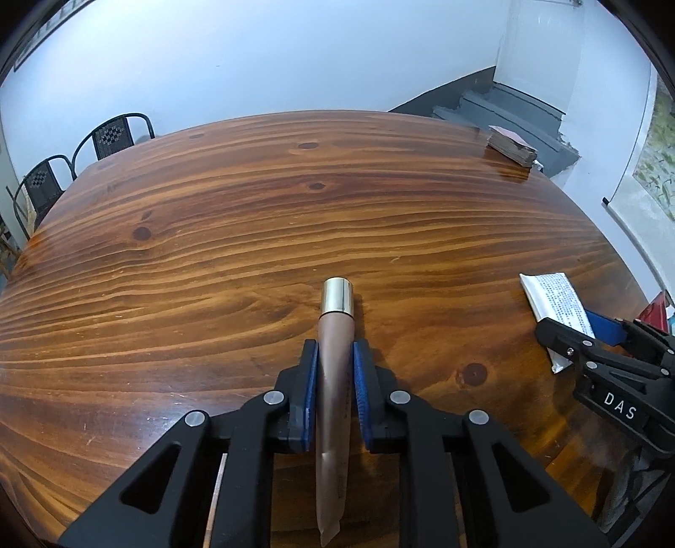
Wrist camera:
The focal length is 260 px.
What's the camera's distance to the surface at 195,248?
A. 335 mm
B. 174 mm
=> B
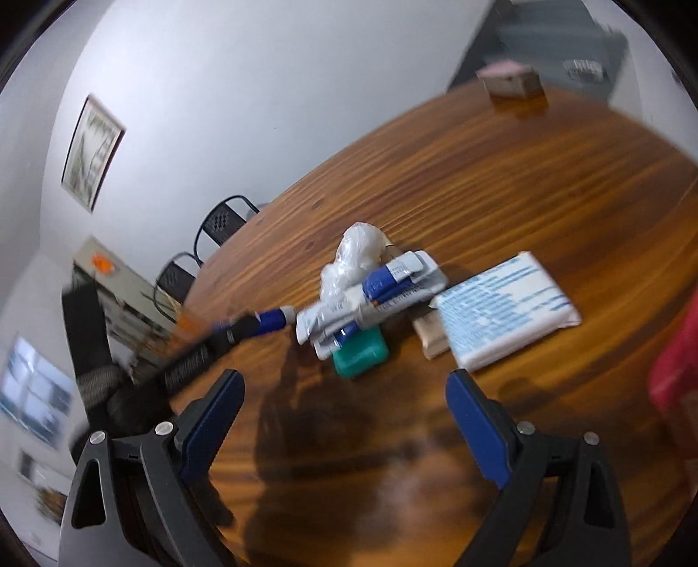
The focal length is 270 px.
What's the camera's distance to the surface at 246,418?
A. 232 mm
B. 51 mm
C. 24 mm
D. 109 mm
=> A
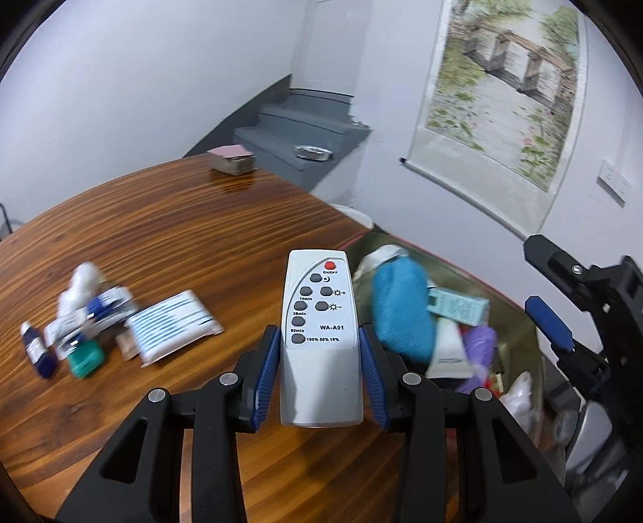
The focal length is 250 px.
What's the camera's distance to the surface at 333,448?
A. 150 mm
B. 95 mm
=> A
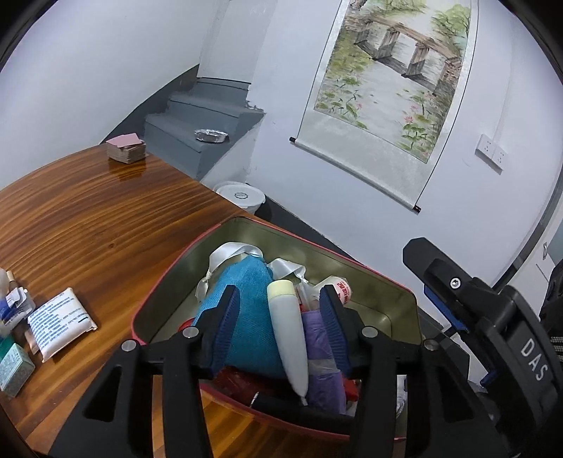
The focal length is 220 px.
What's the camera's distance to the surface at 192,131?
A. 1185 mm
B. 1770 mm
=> A
